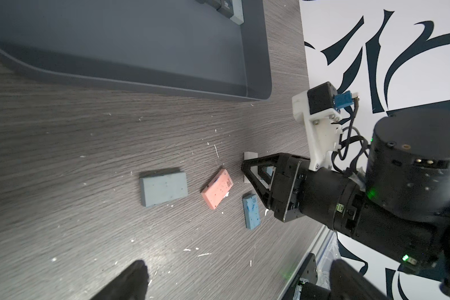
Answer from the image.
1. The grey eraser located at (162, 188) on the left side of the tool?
Yes
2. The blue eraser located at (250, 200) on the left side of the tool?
No
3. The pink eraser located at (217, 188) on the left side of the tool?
Yes
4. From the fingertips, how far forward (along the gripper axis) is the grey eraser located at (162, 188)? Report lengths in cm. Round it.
About 9cm along the axis.
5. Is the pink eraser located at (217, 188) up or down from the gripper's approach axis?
It's down in the gripper's frame.
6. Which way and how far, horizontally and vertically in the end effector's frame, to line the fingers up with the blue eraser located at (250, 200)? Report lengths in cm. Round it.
It's 2cm to the right and 9cm down.
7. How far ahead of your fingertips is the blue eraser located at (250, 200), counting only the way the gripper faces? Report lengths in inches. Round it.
Around 7in to go.
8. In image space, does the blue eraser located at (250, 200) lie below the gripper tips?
No.
